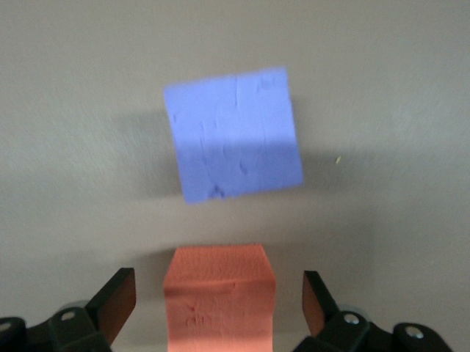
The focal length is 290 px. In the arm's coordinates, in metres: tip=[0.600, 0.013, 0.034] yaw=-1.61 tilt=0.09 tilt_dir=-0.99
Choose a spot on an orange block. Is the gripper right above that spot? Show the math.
Orange block: at (219, 294)
Where the gripper would land: (219, 286)
Error right in the picture ≈ 0.000 m
Error up in the picture ≈ 0.003 m
Picture right, in the arm's axes = (cos(yaw), sin(yaw)) = (cos(-1.61), sin(-1.61)) = (-0.039, -0.999)
Picture up, in the arm's axes = (-sin(yaw), cos(yaw)) = (0.999, -0.039)
Move = error right × picture right + error up × picture up = 0.000 × (-0.039, -0.999) + 0.003 × (0.999, -0.039) = (0.003, 0.000) m
Target = tip + move = (0.600, 0.013) + (0.003, 0.000) = (0.603, 0.013) m
Length of the move = √(0.003² + 0.000²) = 0.003 m
Lined up (within 0.02 m)? 0.003 < 0.02, so yes
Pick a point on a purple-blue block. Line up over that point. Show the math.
Purple-blue block: at (233, 133)
Where the gripper would land: (219, 286)
Error right in the picture ≈ 0.009 m
Error up in the picture ≈ 0.085 m
Picture right, in the arm's axes = (cos(yaw), sin(yaw)) = (cos(-1.61), sin(-1.61)) = (-0.039, -0.999)
Picture up, in the arm's axes = (-sin(yaw), cos(yaw)) = (0.999, -0.039)
Move = error right × picture right + error up × picture up = 0.009 × (-0.039, -0.999) + 0.085 × (0.999, -0.039) = (0.085, -0.012) m
Target = tip + move = (0.600, 0.013) + (0.085, -0.012) = (0.685, 0.001) m
Length of the move = √(0.085² + (-0.012)²) = 0.086 m
Already lined up (within 0.02 m)? 0.086 ≥ 0.02, so no
